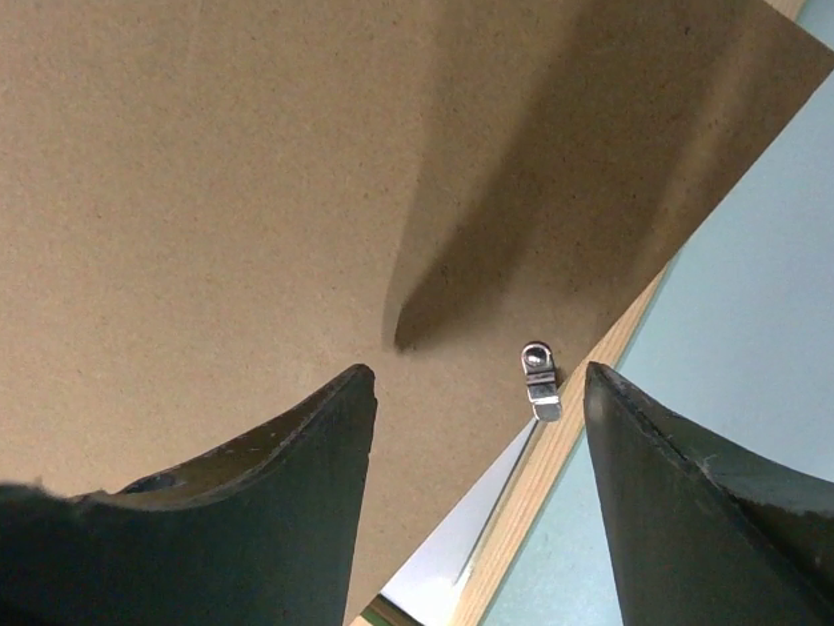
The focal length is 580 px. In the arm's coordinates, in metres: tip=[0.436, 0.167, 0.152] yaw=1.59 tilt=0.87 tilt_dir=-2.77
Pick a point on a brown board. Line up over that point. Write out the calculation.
Brown board: at (265, 185)
Spot straight below the gripper: (489, 369)
Error right in the image: about -0.052 m
Error up in the image: about 0.049 m
Image right, in the arm's axes = (cos(yaw), sin(yaw)) = (cos(1.59), sin(1.59)) = (-0.019, 1.000)
Image up, in the arm's axes = (-sin(yaw), cos(yaw)) = (-1.000, -0.019)
Move = error right * image right + error up * image up = -0.052 * (-0.019, 1.000) + 0.049 * (-1.000, -0.019) = (-0.048, -0.053) m
Goal = tip + move = (0.436, 0.167) + (-0.048, -0.053) = (0.388, 0.114) m
Distance to move = sqrt((-0.048)^2 + (-0.053)^2) = 0.072 m
Lined up already (within 0.02 m)? 0.072 >= 0.02, so no
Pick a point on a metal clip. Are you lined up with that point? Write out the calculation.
Metal clip: at (540, 372)
Spot straight below the gripper: (489, 369)
Error right in the image: about 0.013 m
Error up in the image: about 0.000 m
Image right, in the arm's axes = (cos(yaw), sin(yaw)) = (cos(1.59), sin(1.59)) = (-0.019, 1.000)
Image up, in the arm's axes = (-sin(yaw), cos(yaw)) = (-1.000, -0.019)
Move = error right * image right + error up * image up = 0.013 * (-0.019, 1.000) + 0.000 * (-1.000, -0.019) = (0.000, 0.013) m
Goal = tip + move = (0.436, 0.167) + (0.000, 0.013) = (0.436, 0.180) m
Distance to move = sqrt(0.000^2 + 0.013^2) = 0.013 m
Lined up (within 0.02 m)? 0.013 < 0.02, so yes
